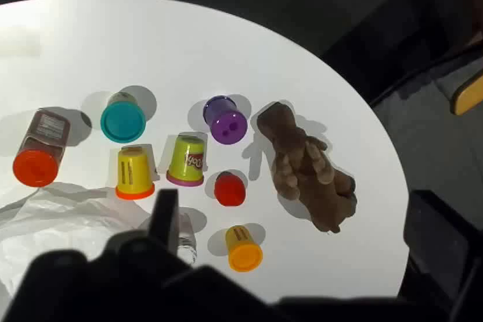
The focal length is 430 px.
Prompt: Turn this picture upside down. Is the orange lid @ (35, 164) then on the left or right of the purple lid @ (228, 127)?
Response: Right

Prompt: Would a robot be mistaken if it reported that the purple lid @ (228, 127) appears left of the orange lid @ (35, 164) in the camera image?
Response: Yes

